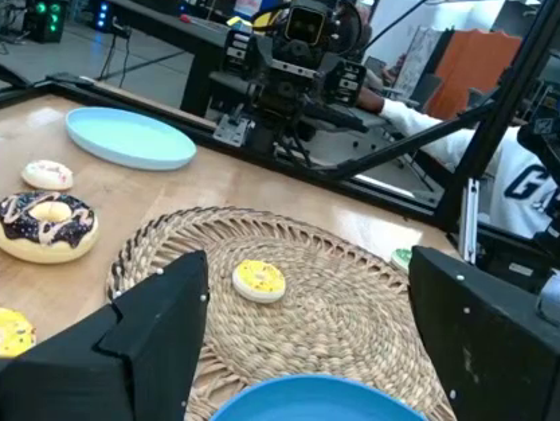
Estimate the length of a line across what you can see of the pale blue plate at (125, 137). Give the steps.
Physical size ≈ 17.9 cm
Edges: (66, 123), (193, 155)
Apparent size = √((193 - 66)² + (155 - 123)²) = 131 px
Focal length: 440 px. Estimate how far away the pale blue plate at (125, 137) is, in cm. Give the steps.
Depth = focal length × physical size / apparent size = 440 × 17.9 / 131 = 60.1 cm
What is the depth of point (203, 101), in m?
1.25
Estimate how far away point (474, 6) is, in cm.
438.2
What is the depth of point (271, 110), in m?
0.73
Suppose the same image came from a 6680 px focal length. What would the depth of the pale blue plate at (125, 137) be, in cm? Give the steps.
Depth = focal length × physical size / apparent size = 6680 × 17.9 / 131 = 912.8 cm
